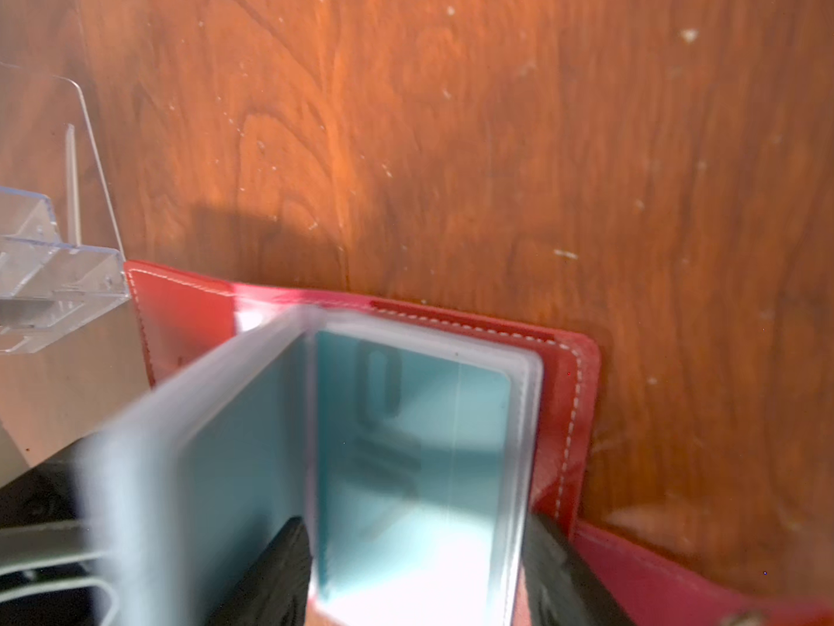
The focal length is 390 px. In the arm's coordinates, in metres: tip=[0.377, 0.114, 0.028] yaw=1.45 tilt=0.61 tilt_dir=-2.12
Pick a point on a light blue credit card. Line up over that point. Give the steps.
Light blue credit card: pixel (412, 446)
Where the gripper would land: (432, 512)
Offset right in the image ≈ -0.006 m
Offset up in the image ≈ 0.016 m
Image right, in the arm's axes = (cos(yaw), sin(yaw)) = (cos(1.45), sin(1.45)) = (0.121, 0.993)
Image up, in the arm's axes = (-sin(yaw), cos(yaw)) = (-0.993, 0.121)
Move = offset right × image right + offset up × image up = -0.006 × (0.121, 0.993) + 0.016 × (-0.993, 0.121) = (-0.017, -0.004) m
New position = tip + move = (0.377, 0.114) + (-0.017, -0.004) = (0.360, 0.110) m
Distance to move = √((-0.017)² + (-0.004)²) = 0.017 m
Lined up to begin with (within 0.02 m)? 0.017 < 0.02, so yes
